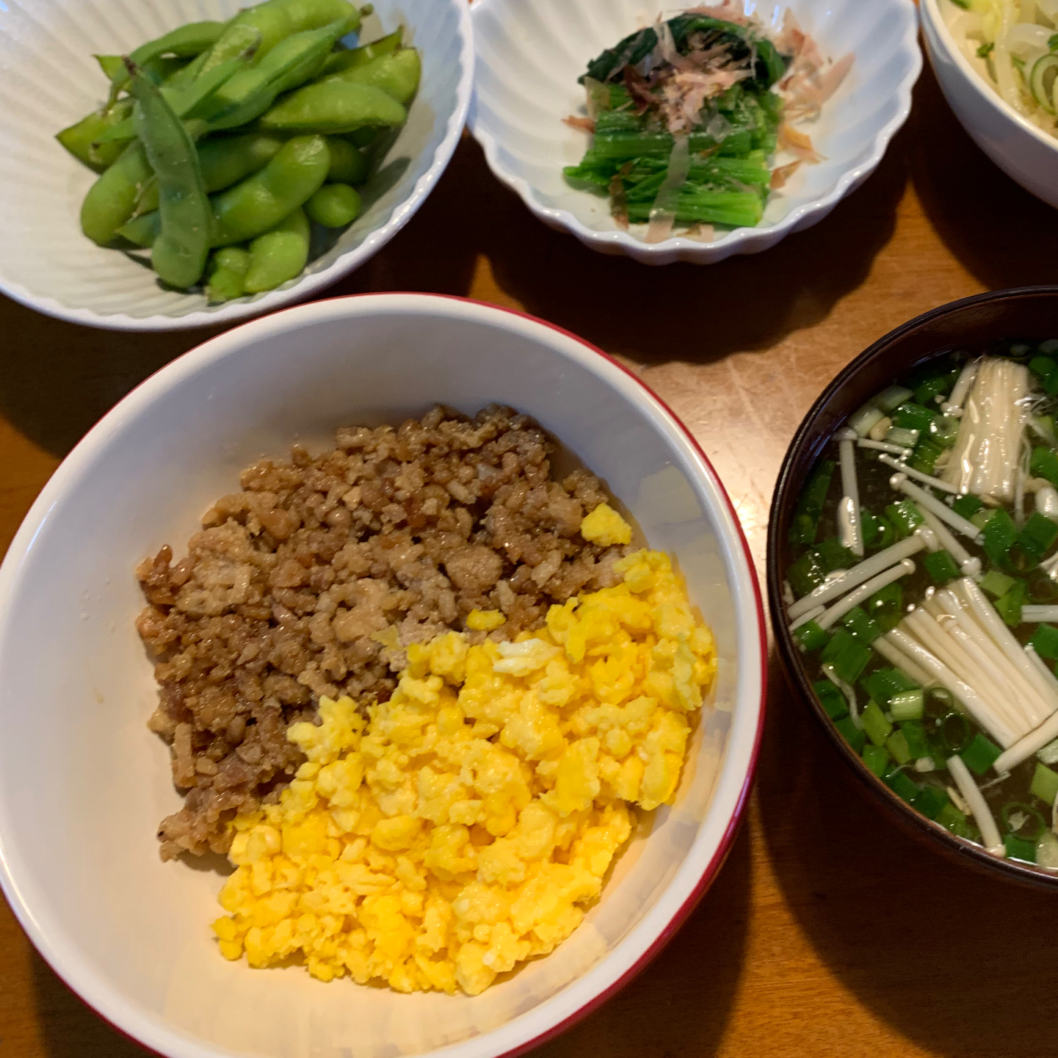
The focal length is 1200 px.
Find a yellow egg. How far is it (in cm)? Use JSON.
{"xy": [476, 791], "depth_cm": 20.4}
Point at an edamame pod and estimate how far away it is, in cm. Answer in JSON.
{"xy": [174, 187], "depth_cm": 24.3}
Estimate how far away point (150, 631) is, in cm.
22.2
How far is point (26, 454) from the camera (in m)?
0.26
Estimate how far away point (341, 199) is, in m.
0.25
